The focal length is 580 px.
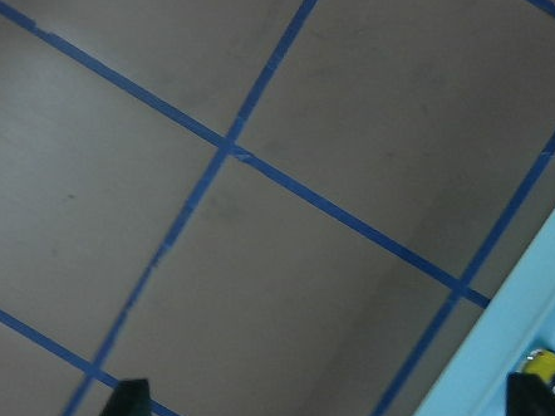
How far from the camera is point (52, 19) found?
1.608 feet

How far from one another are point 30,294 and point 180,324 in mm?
138

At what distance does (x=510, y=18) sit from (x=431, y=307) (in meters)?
0.255

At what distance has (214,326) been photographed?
1.736 ft

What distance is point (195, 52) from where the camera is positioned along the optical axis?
0.488 meters

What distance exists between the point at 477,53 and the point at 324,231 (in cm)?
19.9

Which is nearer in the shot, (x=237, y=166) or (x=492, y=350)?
(x=492, y=350)

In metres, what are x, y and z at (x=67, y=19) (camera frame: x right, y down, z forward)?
(-0.179, -0.161, 0.489)

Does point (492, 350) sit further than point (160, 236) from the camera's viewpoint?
No

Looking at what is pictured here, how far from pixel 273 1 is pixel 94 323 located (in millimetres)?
325

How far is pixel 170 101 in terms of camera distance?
1.630 ft

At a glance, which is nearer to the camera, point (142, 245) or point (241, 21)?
point (241, 21)

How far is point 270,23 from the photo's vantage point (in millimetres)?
481

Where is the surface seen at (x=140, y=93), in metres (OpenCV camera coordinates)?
(-0.118, -0.099, 0.497)

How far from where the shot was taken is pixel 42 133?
50.7 centimetres

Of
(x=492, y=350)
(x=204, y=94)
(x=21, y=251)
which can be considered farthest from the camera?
(x=21, y=251)

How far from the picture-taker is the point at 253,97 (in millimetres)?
493

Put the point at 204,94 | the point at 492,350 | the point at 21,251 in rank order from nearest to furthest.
1. the point at 492,350
2. the point at 204,94
3. the point at 21,251

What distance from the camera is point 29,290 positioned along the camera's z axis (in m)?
0.532

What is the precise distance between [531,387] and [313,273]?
38.1 centimetres

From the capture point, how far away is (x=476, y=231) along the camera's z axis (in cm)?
50.2

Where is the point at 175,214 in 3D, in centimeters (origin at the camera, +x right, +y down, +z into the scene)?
(-9.0, 0.5, 51.3)

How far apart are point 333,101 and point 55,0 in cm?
25.1
